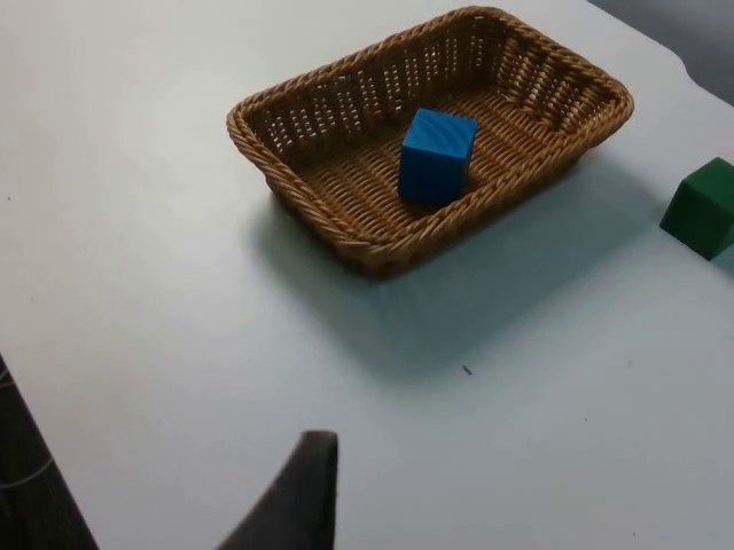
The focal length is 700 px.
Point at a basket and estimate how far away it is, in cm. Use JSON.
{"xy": [334, 224], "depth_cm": 47.0}
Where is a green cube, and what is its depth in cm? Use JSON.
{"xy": [702, 206], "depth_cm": 53.8}
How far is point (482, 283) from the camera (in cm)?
52.8
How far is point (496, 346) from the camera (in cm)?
49.2
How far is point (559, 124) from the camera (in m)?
0.632
